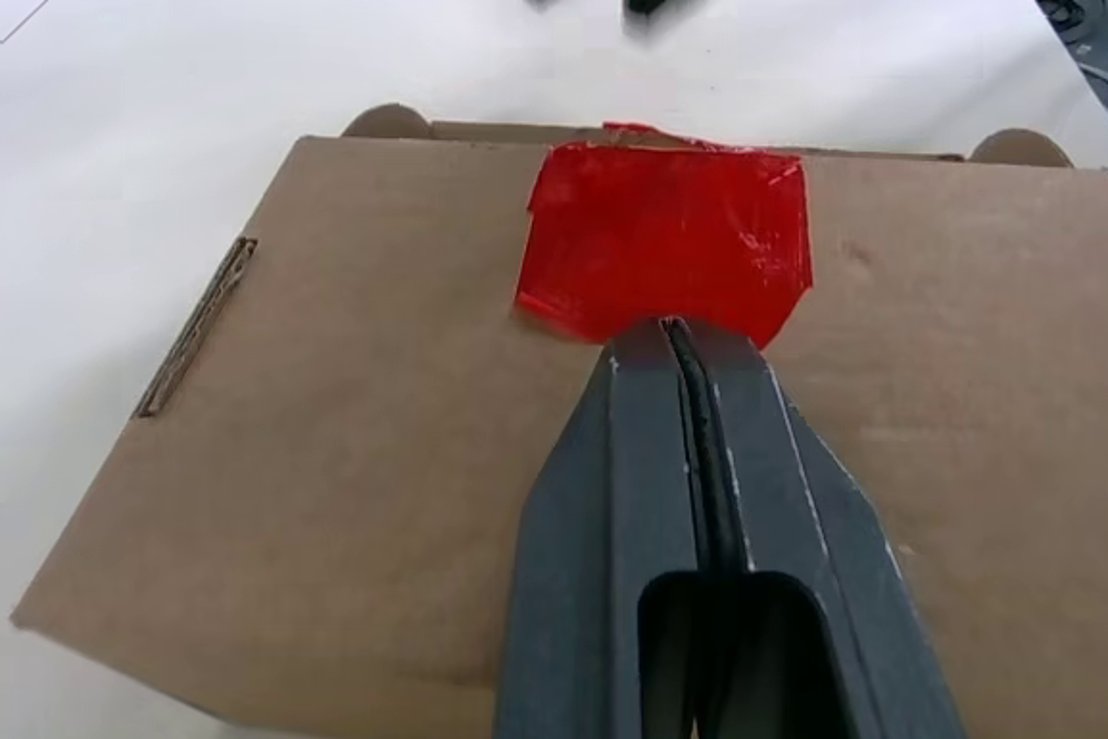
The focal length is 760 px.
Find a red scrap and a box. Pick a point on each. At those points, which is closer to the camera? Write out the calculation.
Red scrap: at (642, 235), depth ≈ 11.3 cm
Box: at (283, 551), depth ≈ 9.2 cm
Comparison: 9.2 < 11.3
Closer: box
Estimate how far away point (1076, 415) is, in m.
0.100
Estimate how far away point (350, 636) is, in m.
0.084
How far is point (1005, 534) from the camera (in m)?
0.090
